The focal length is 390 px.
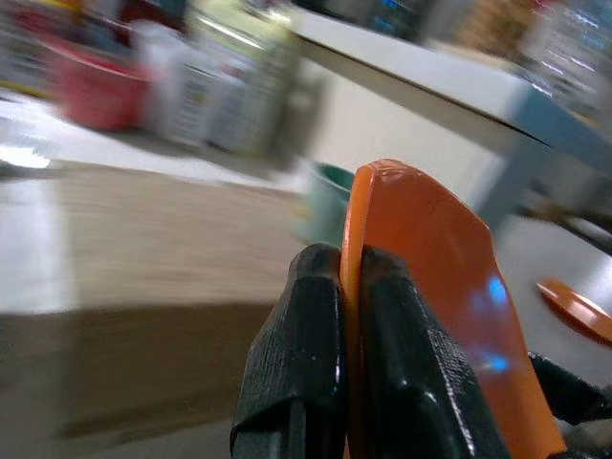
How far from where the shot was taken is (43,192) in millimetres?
323

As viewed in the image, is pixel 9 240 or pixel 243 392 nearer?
pixel 243 392

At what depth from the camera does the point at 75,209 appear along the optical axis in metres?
0.32

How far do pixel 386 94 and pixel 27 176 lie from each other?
0.39m

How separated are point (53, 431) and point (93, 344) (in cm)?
10.2

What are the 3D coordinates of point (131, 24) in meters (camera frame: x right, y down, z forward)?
(-0.234, -0.271, 0.503)

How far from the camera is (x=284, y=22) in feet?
1.76

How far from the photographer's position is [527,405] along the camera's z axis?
209 mm

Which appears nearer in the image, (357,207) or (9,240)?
(357,207)

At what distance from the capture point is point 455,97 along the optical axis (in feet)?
1.24

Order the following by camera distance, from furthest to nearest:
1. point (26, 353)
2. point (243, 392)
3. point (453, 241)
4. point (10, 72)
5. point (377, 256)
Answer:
point (10, 72) > point (26, 353) > point (453, 241) > point (377, 256) > point (243, 392)

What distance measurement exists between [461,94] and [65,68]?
0.42 metres

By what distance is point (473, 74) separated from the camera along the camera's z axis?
0.36 metres

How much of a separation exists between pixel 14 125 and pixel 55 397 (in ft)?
0.94

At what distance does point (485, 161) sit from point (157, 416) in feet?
1.28

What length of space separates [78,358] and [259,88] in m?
0.41

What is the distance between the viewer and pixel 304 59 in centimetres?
62.5

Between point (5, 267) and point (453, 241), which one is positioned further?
point (5, 267)

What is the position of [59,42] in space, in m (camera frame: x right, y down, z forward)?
(-0.287, -0.217, 0.440)

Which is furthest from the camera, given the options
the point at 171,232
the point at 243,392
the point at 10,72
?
the point at 10,72

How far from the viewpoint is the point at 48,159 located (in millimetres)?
367

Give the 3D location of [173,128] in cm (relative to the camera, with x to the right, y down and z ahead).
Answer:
(-17.6, -13.2, 49.8)

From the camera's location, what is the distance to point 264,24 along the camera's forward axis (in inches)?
20.26
